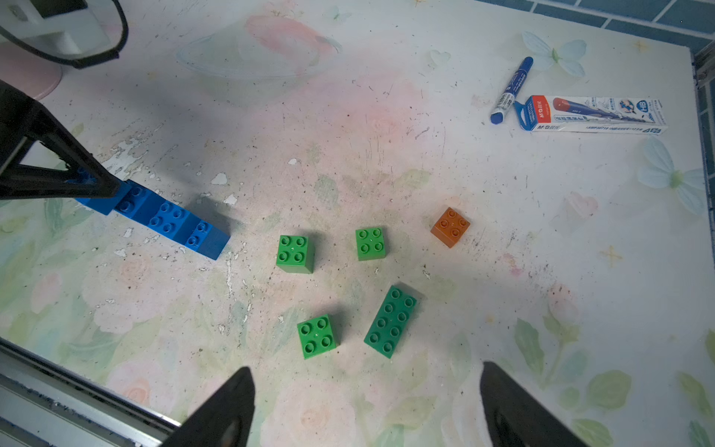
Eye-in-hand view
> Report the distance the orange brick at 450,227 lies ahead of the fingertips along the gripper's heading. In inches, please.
Around 8.0 inches forward.
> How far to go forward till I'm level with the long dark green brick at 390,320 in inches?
The long dark green brick at 390,320: 5.3 inches.
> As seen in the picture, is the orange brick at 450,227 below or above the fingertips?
The orange brick at 450,227 appears above the fingertips in the picture.
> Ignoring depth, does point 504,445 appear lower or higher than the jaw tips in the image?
In the image, point 504,445 appears lower than the jaw tips.
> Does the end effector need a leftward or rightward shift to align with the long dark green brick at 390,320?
Looks like right.
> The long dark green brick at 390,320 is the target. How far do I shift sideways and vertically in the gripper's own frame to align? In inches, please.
It's 1.2 inches right and 4.3 inches down in the gripper's frame.
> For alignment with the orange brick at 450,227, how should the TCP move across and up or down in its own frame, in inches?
To line the gripper up with the orange brick at 450,227 in its own frame, it should move 4.0 inches right and 1.6 inches down.
